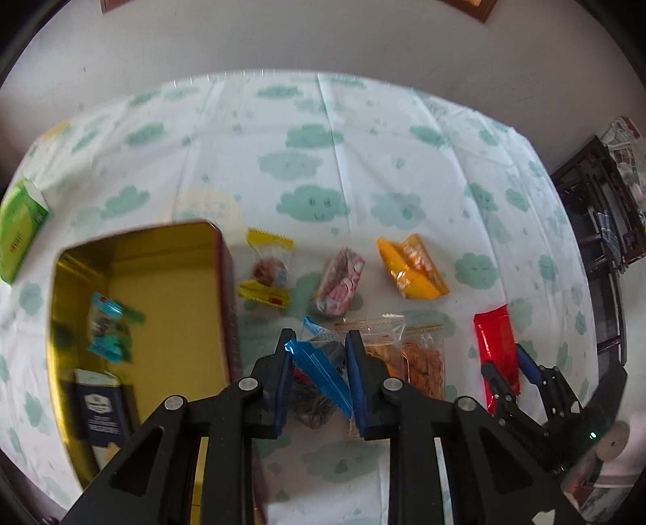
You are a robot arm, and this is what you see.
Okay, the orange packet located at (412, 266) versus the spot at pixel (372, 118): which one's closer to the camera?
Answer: the orange packet located at (412, 266)
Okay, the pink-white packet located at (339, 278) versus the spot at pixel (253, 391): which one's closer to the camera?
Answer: the spot at pixel (253, 391)
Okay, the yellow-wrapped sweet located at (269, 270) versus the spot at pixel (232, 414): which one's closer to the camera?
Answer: the spot at pixel (232, 414)
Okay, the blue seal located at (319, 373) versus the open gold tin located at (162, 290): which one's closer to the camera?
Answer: the blue seal
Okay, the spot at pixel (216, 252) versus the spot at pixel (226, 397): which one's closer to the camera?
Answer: the spot at pixel (226, 397)
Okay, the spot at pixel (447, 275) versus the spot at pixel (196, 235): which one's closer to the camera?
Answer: the spot at pixel (196, 235)
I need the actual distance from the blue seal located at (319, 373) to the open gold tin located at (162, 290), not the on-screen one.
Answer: approximately 16.4 cm
